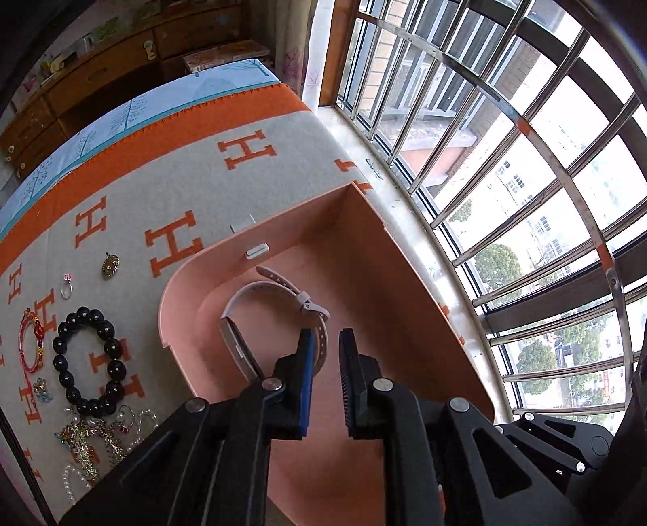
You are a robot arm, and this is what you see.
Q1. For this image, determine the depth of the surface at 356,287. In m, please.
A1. 0.169 meters.

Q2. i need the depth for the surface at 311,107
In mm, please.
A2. 611 millimeters.

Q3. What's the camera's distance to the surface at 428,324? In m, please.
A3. 0.136 meters.

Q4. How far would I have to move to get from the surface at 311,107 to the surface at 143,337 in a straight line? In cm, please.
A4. 71.8 centimeters.

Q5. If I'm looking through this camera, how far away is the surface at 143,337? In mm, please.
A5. 139 millimeters.

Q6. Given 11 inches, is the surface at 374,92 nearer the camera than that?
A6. No.

